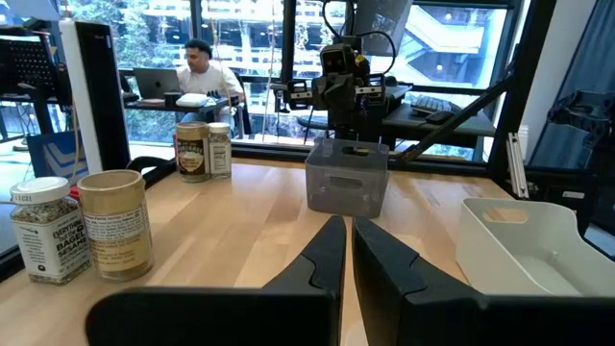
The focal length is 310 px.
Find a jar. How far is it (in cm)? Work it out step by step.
Location: (43, 231)
Edges: (35, 178), (64, 282)
Apparent size = √((64 - 35)² + (282 - 178)²) = 108 px
True size ≈ 11.4 cm
Depth = focal length · true size / apparent size = 310 · 11.4 / 108 = 32.7 cm
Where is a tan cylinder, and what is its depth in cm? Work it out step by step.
Location: (116, 223)
Edges: (107, 170), (131, 279)
Apparent size = √((131 - 107)² + (279 - 170)²) = 112 px
True size ≈ 12.2 cm
Depth = focal length · true size / apparent size = 310 · 12.2 / 112 = 33.8 cm
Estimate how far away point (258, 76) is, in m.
3.204
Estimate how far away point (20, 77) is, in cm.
189.8
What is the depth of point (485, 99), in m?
0.682
